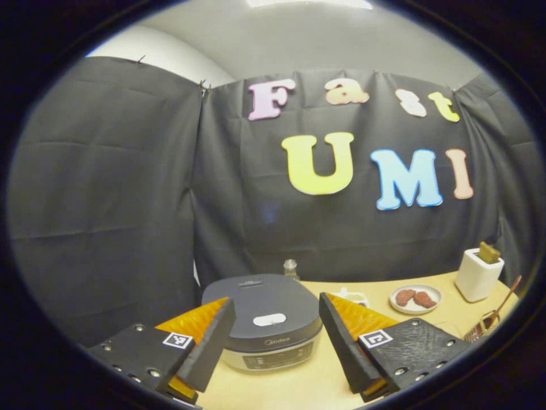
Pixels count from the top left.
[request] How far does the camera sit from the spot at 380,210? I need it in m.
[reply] 0.721
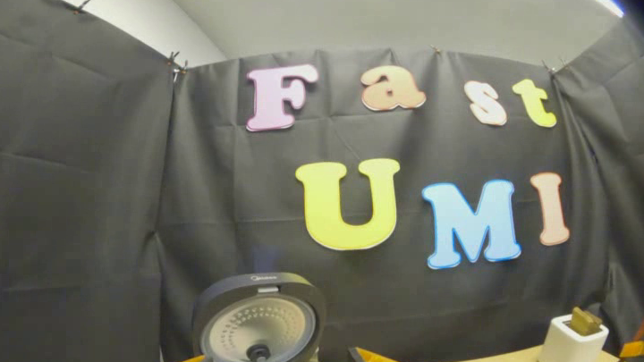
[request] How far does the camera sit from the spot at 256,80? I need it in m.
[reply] 1.179
